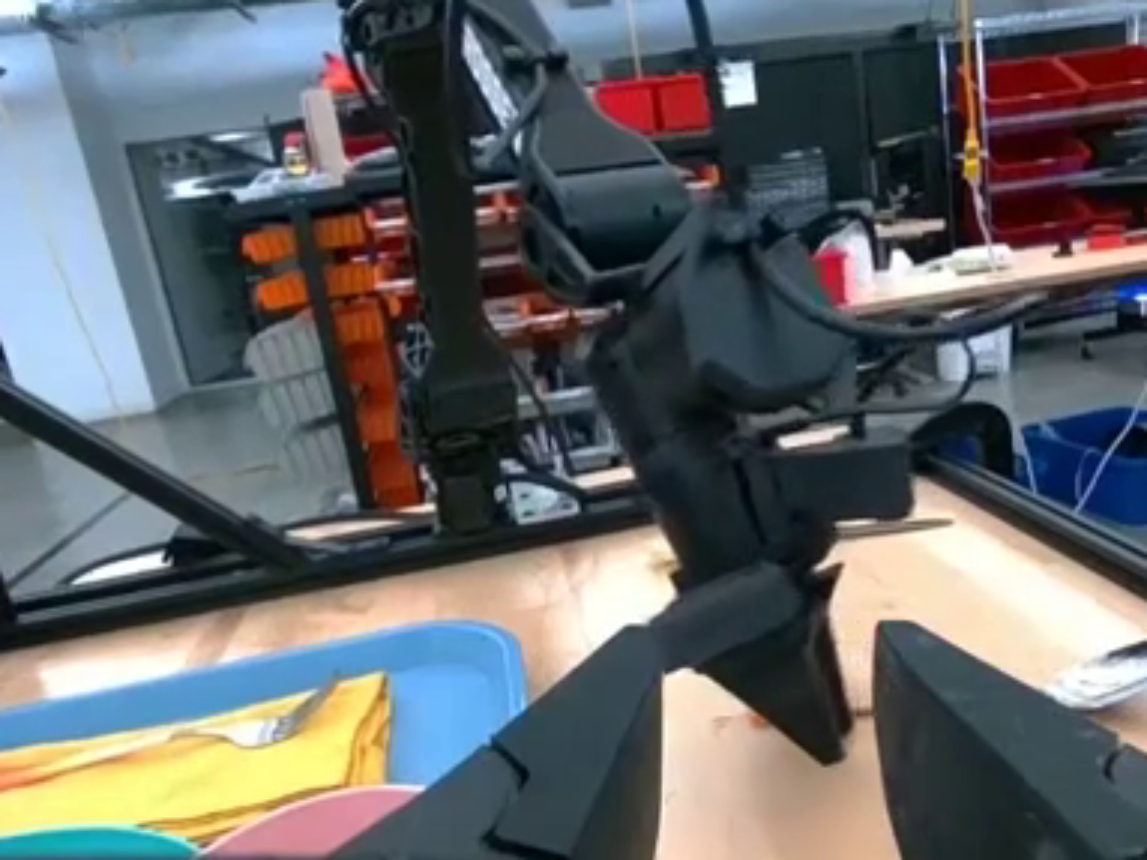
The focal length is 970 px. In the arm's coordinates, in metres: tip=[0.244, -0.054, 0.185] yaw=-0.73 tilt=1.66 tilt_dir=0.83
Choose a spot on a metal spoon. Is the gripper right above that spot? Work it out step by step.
Metal spoon: at (1115, 669)
Where the gripper would land: below the image
Gap right in the image ~ 0.169 m
Gap up in the image ~ 0.294 m
Image right, in the arm's axes = (cos(yaw), sin(yaw)) = (cos(-0.73), sin(-0.73)) = (0.745, -0.667)
Image up, in the arm's axes = (-sin(yaw), cos(yaw)) = (0.667, 0.745)
Move = gap right * image right + gap up * image up = 0.169 * (0.745, -0.667) + 0.294 * (0.667, 0.745) = (0.322, 0.106) m
New position = tip + move = (0.244, -0.054) + (0.322, 0.106) = (0.566, 0.052) m
Distance to move = sqrt(0.322**2 + 0.106**2) = 0.339 m
Lined up (within 0.02 m)? 0.339 >= 0.02, so no
